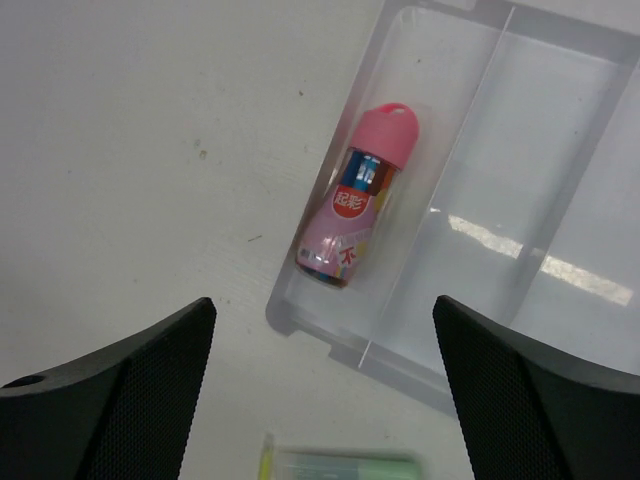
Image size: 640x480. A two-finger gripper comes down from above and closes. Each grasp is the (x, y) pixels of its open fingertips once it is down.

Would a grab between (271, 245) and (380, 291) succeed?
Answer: No

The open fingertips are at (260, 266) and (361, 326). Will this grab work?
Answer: No

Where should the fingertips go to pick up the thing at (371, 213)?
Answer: [[324, 177], [401, 210]]

